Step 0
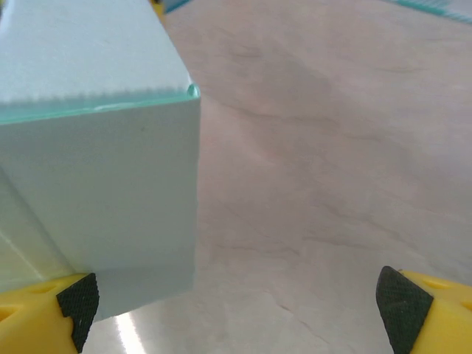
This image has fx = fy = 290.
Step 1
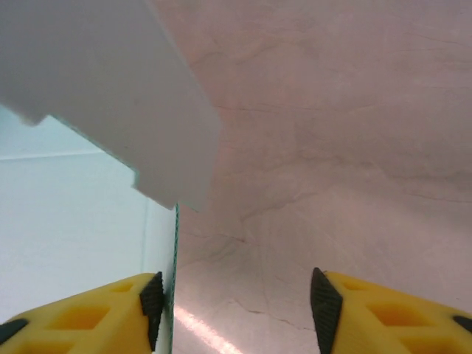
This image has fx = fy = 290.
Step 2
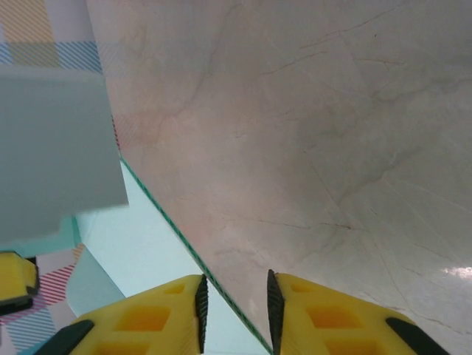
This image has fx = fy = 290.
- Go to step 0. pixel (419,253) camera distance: 26.8 cm
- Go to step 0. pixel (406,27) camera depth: 45.6 cm
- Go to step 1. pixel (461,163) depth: 18.0 cm
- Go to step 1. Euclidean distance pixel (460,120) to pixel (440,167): 3.3 cm
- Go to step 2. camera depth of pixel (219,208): 33.7 cm
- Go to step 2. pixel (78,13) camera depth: 65.5 cm
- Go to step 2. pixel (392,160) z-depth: 15.3 cm
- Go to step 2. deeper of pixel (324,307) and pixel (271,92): Pixel (271,92)
